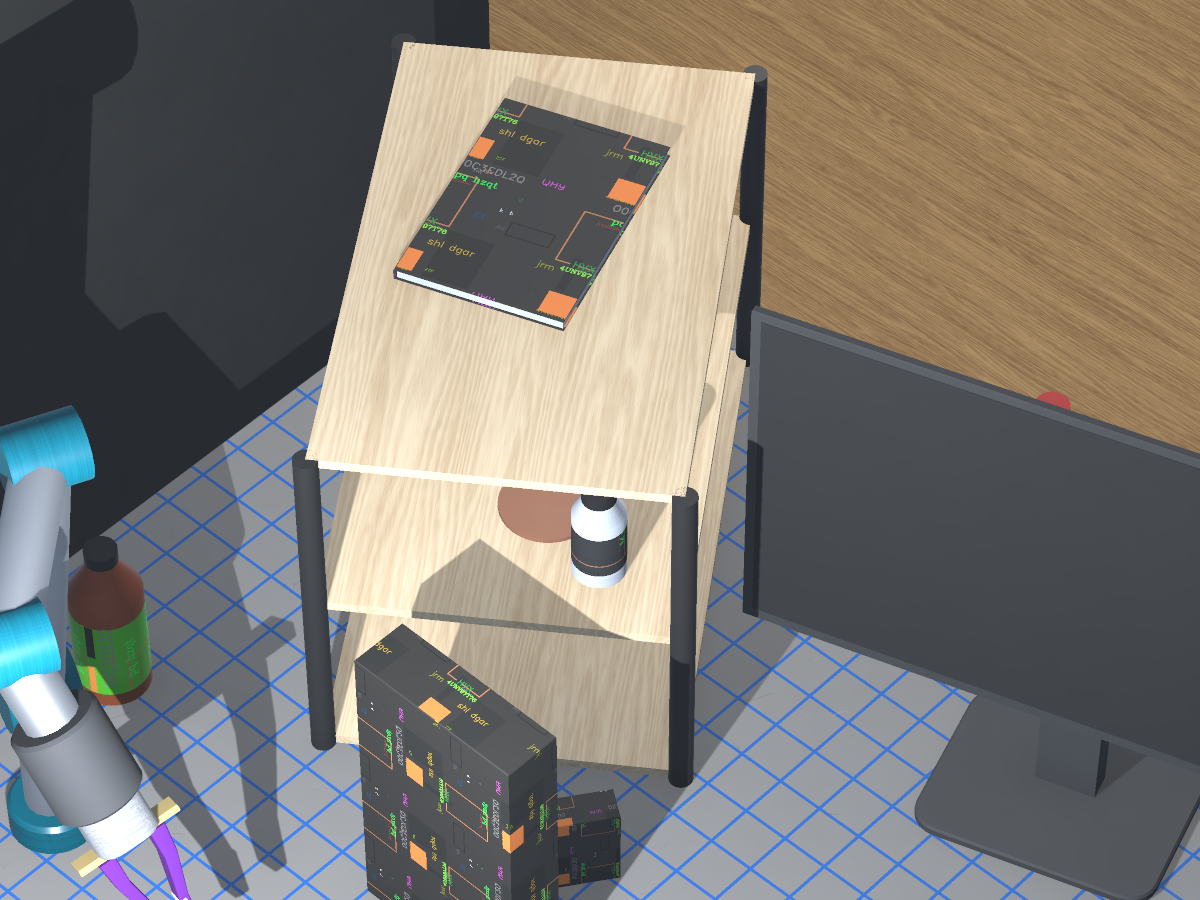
The z-distance from the camera to the monitor at (991, 591) is 415 centimeters.
The z-distance from the camera to pixel (337, 20) is 457 centimeters.
The z-distance from the camera to the book at (532, 214) is 427 centimeters.
The z-distance from the camera to the box at (588, 838) is 420 centimeters.
The z-distance from the camera to pixel (385, 843) is 417 centimeters.
The z-distance from the camera to pixel (1129, 758) is 433 centimeters.
